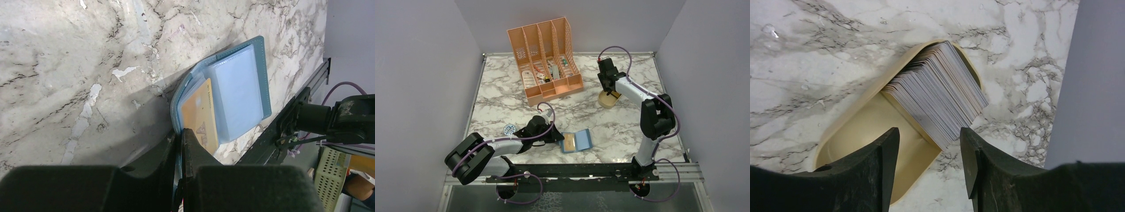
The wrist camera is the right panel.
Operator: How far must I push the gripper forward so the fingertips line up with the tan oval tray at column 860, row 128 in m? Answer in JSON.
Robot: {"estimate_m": 0.035}
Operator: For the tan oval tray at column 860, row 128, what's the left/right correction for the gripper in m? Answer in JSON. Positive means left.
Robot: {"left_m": 0.077}
